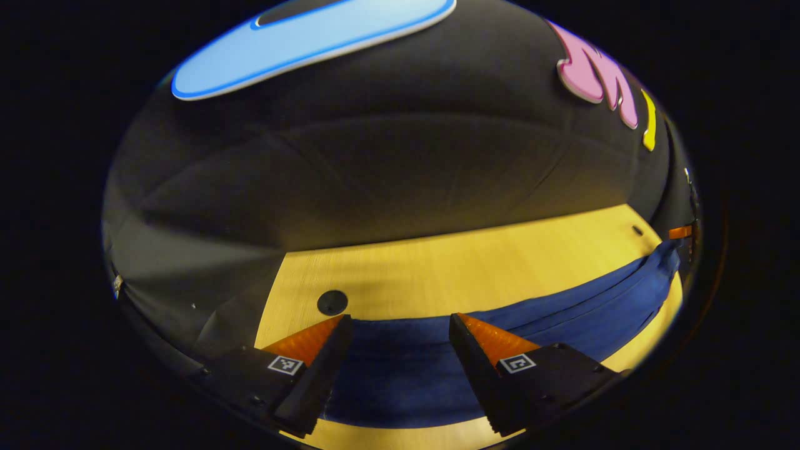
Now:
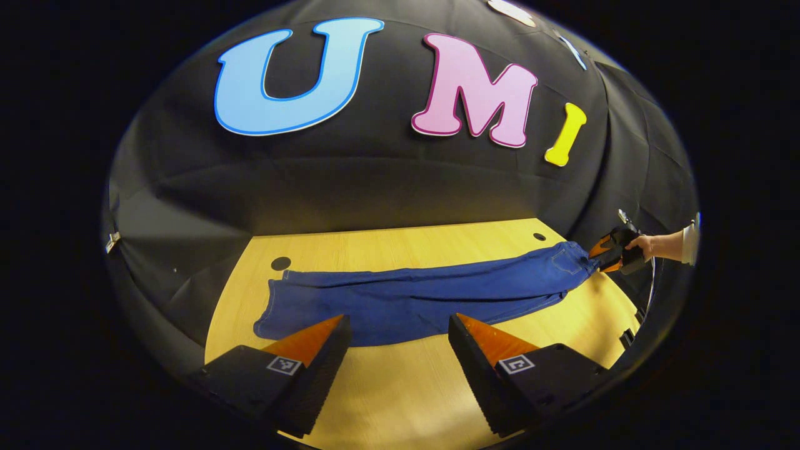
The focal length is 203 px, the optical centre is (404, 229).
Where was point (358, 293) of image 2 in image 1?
hidden
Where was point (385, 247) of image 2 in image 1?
[493, 265]
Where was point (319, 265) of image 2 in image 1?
[396, 307]
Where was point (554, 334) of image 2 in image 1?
out of view
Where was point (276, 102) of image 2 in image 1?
[270, 29]
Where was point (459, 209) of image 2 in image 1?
[574, 202]
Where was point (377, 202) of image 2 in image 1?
[486, 197]
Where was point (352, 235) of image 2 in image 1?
[437, 245]
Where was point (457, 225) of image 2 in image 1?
[564, 221]
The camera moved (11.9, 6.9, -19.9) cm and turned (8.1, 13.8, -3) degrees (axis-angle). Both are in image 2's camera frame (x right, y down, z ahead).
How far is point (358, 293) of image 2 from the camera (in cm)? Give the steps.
Match in image 1: hidden, so can't triangulate
Depth ≈ 38.3 cm
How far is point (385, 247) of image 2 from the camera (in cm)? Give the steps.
Match in image 1: (493, 265)
Lens distortion: too large to triangulate
Depth ≈ 53.6 cm
